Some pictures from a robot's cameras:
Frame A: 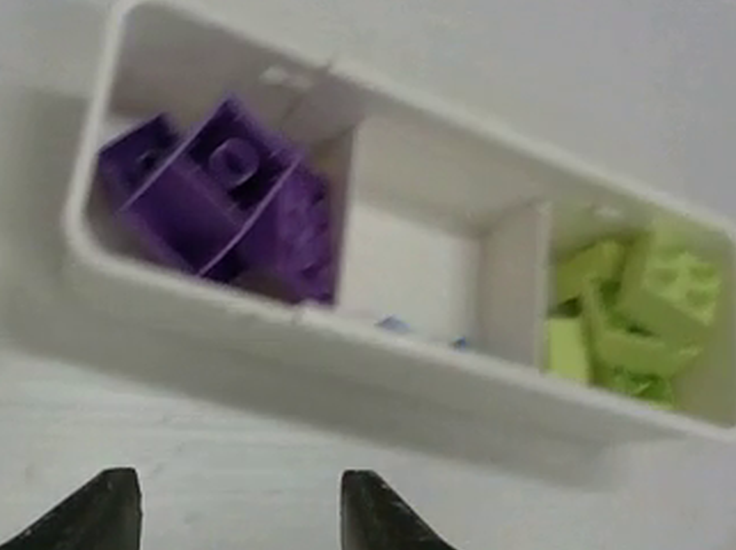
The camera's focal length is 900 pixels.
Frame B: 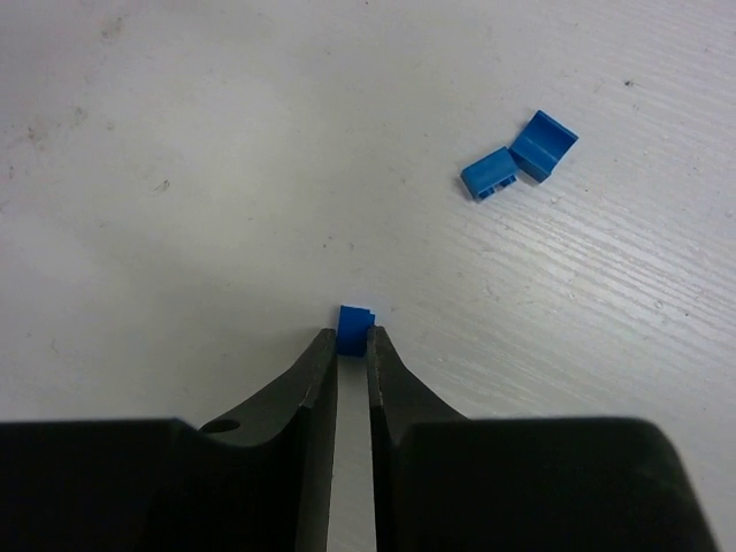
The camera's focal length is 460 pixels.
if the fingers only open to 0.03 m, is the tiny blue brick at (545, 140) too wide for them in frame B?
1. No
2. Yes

1

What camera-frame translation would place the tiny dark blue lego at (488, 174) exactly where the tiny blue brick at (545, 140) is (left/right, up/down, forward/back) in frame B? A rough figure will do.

right by 0.02 m; up by 0.01 m; forward by 0.00 m

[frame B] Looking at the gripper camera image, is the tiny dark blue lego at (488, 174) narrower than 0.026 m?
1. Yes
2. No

1

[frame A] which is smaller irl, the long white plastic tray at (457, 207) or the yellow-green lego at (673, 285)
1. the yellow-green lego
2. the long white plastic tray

1

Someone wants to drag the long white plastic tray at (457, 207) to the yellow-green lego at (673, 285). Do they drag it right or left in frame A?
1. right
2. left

1

